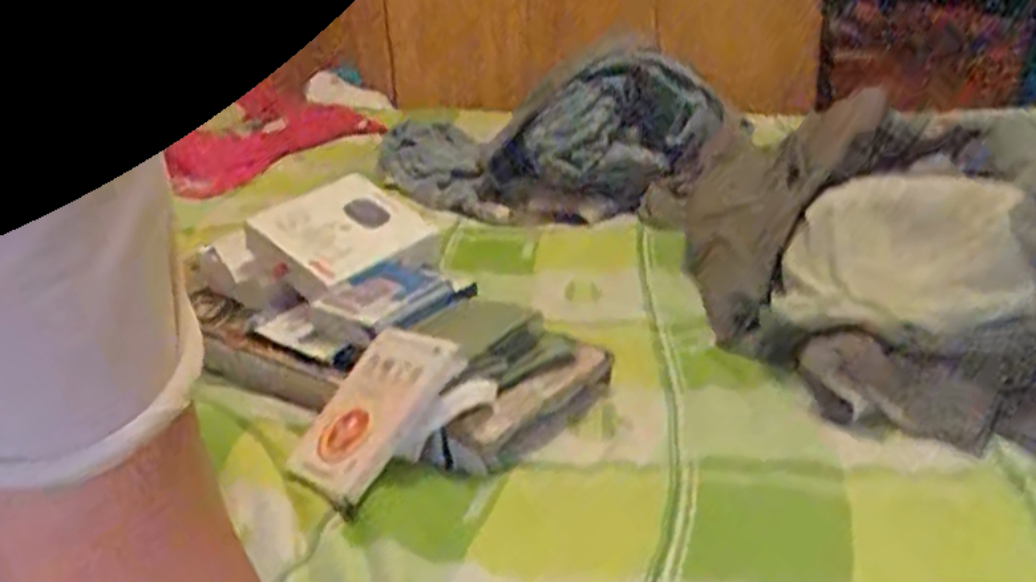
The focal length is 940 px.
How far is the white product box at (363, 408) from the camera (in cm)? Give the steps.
Opposite edges: (432, 336), (314, 489)
True size ≈ 17.9 cm
Size in the image = √((432 - 314)² + (489 - 336)²) = 193 px
Depth = focal length · true size / size in the image = 940 · 17.9 / 193 = 87.2 cm
